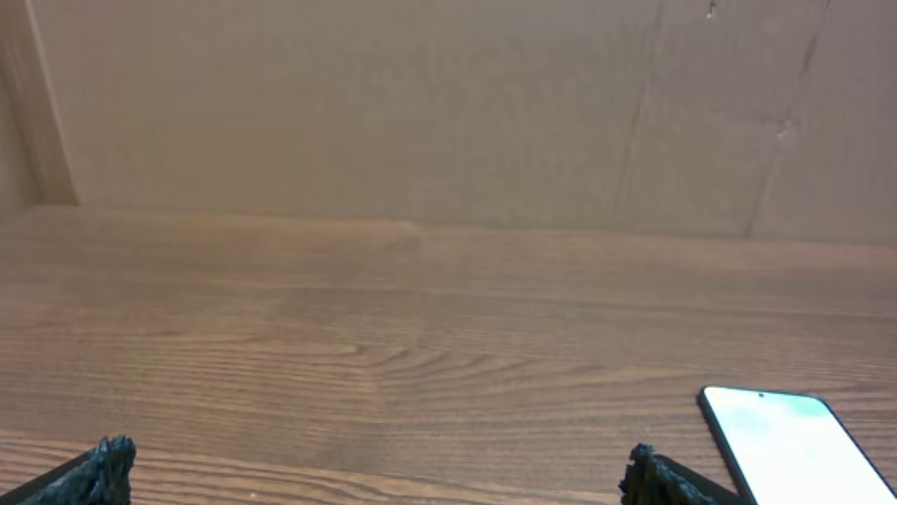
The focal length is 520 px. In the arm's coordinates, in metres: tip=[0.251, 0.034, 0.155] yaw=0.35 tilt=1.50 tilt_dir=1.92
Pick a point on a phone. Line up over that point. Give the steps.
Phone: at (802, 472)
Going straight down, the gripper lands: below the picture
Error right in the picture ≈ 0.234 m
Error up in the picture ≈ 0.135 m
Picture right, in the arm's axes = (cos(yaw), sin(yaw)) = (cos(0.35), sin(0.35)) = (0.939, 0.343)
Picture up, in the arm's axes = (-sin(yaw), cos(yaw)) = (-0.343, 0.939)
Move = error right · picture right + error up · picture up = 0.234 · (0.939, 0.343) + 0.135 · (-0.343, 0.939) = (0.173, 0.207) m
Target = tip + move = (0.251, 0.034) + (0.173, 0.207) = (0.424, 0.241) m
Length of the move = √(0.173² + 0.207²) = 0.270 m
Lined up to begin with (within 0.02 m)? 0.270 ≥ 0.02, so no
